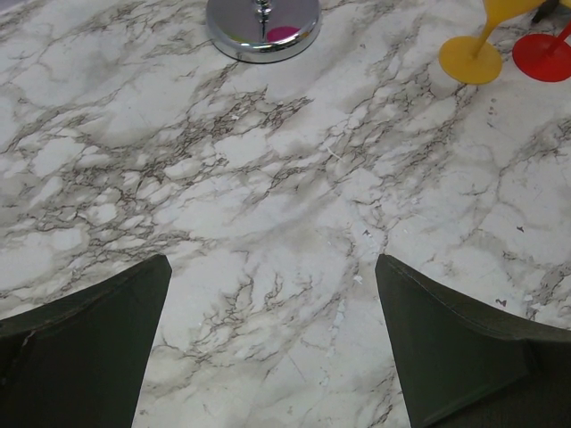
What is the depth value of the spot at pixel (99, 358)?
0.094m
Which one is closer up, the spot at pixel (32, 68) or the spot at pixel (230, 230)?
the spot at pixel (230, 230)
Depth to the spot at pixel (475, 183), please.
0.363m
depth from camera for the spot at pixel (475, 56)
0.414m
